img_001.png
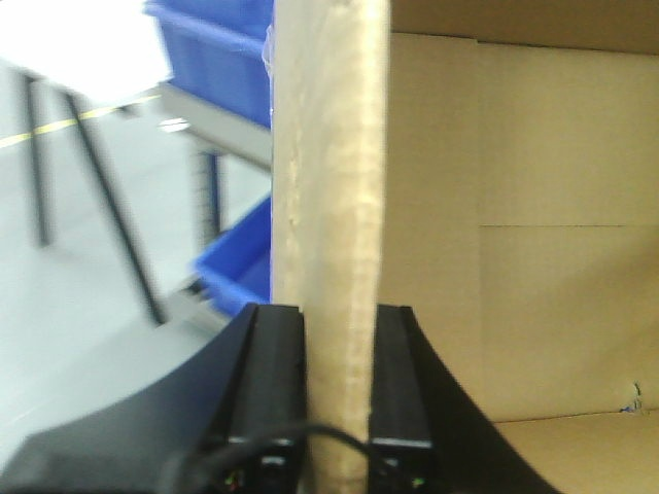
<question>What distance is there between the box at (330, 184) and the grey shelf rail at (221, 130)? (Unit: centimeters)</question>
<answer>86.8 cm</answer>
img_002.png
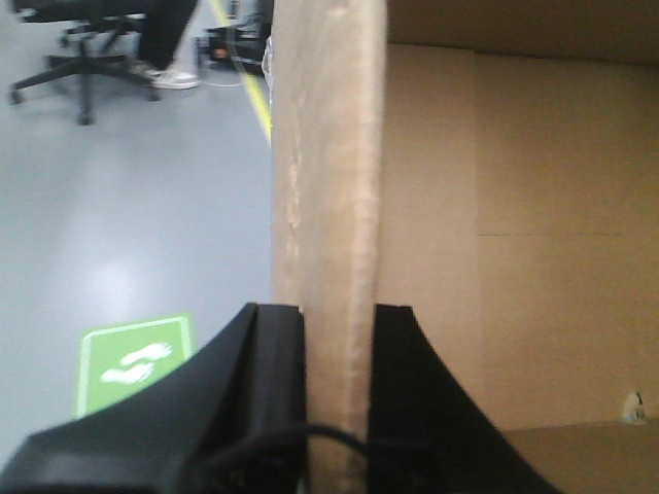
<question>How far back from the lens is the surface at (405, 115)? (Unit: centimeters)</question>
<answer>34.9 cm</answer>
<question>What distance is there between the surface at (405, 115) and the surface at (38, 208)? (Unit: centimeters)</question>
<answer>152.7 cm</answer>
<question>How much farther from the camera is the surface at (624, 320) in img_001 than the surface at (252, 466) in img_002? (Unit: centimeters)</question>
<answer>28.3 cm</answer>
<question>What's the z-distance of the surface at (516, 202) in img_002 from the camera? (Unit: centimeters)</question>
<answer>33.9 cm</answer>
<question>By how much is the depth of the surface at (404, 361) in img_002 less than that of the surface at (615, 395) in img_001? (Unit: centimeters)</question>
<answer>26.4 cm</answer>
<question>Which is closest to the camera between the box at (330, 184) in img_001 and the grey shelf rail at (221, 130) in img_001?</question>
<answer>the box</answer>
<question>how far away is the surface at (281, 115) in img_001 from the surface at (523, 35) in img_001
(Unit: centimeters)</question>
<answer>20.5 cm</answer>
